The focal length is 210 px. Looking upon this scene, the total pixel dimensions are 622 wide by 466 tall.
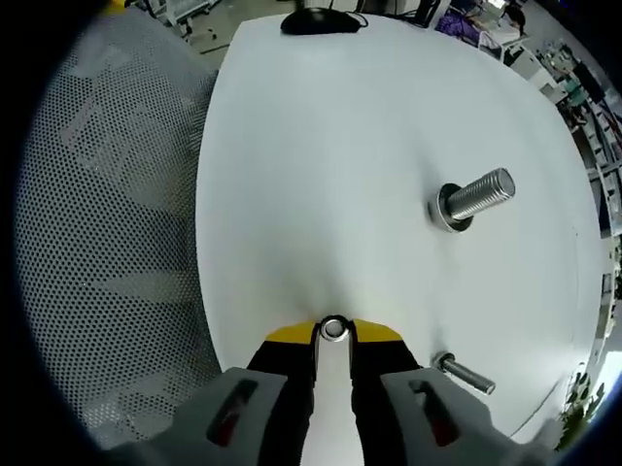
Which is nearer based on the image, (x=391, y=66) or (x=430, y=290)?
(x=430, y=290)

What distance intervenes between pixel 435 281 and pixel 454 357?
0.069 m

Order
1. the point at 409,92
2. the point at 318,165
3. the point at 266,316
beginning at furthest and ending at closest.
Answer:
the point at 409,92 > the point at 318,165 > the point at 266,316

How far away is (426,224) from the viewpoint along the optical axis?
0.468 feet

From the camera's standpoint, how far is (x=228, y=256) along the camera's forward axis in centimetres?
12.9

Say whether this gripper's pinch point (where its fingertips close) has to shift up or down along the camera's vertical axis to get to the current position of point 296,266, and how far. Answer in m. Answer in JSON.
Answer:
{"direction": "up", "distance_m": 0.033}

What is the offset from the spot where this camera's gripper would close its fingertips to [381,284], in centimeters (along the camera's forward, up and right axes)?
(0.5, 2.0, 2.7)

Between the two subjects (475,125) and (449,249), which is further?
(475,125)

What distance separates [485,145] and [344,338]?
24.6 centimetres

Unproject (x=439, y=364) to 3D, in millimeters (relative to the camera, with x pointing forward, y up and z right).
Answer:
(121, -107, 93)

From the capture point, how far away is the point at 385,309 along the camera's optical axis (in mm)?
130

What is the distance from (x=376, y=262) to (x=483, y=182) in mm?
88

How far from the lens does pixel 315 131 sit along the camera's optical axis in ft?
0.493

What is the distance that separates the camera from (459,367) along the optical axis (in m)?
0.101

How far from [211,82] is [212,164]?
133 mm

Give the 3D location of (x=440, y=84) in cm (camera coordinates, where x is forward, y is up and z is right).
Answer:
(17.9, 18.7, 14.7)

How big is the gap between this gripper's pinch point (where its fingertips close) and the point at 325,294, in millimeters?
19

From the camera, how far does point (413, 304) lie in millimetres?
132

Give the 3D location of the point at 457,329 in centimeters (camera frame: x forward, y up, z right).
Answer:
(13.0, -8.0, 10.9)

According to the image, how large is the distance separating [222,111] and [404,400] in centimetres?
23.1

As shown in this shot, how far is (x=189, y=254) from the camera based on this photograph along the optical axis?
131 mm

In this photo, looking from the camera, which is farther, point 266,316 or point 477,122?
point 477,122

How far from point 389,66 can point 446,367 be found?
310 mm

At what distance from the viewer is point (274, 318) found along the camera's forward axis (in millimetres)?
124

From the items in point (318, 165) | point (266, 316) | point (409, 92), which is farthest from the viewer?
point (409, 92)

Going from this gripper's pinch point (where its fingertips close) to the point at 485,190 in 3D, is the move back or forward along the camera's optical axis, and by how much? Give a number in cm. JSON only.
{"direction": "back", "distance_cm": 3.8}

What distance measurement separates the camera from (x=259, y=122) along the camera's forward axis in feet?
0.490
